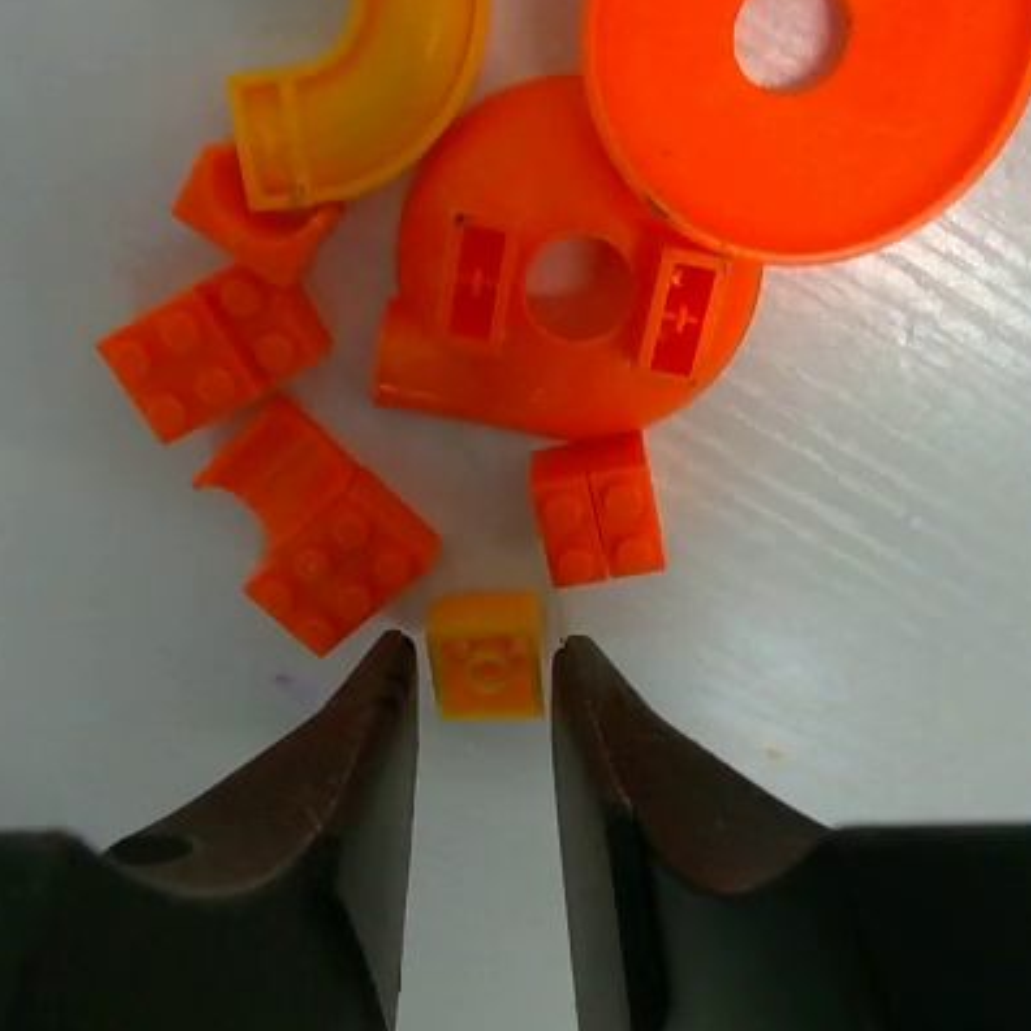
Prompt: Which way across the photo must the small orange two-stud brick @ 592,506 be dragged so that it reaches the little orange wedge? Answer right or left.
Response: Left

Prompt: Determine whether the large orange disc must move left or right to become horizontally centred in the image.
Response: Left

Prompt: Please say whether the orange arch brick @ 324,532 appears left or right of the half-round orange plate @ 561,300 in the photo.
Response: Left

Prompt: With the small orange two-stud brick @ 592,506 as reference, answer right or left: where is the orange studded plate @ 214,352 in the image?
Response: Left

Prompt: Consider the orange studded plate @ 214,352. Is the small yellow-orange square brick @ 485,652 to its right or its left in the image?
Response: Right

